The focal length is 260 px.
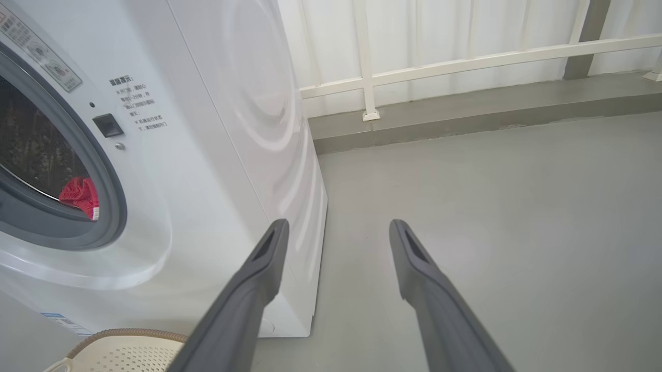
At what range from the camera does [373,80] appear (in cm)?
107.1

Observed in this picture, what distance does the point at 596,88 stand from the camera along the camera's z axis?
3.094 ft

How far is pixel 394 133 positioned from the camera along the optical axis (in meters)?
1.047

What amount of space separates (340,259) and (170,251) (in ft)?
1.343

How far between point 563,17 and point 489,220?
915 millimetres

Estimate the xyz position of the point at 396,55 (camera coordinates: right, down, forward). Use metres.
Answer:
(0.274, -0.643, 1.051)

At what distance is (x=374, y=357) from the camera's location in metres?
0.466

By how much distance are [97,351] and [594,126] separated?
1.561 m

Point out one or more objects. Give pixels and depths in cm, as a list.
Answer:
- raised kerb (465,111): 101.0 cm

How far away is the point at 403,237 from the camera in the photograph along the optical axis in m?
0.093

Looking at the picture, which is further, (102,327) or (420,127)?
(420,127)

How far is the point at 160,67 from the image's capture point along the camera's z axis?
0.196m

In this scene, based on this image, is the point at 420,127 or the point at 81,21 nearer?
the point at 81,21

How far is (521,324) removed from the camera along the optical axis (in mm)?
454

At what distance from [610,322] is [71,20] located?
80.4 cm

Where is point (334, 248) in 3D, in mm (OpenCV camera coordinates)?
(8, 111, 694)

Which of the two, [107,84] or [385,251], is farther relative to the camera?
[385,251]

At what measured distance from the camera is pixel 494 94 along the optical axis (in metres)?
1.079
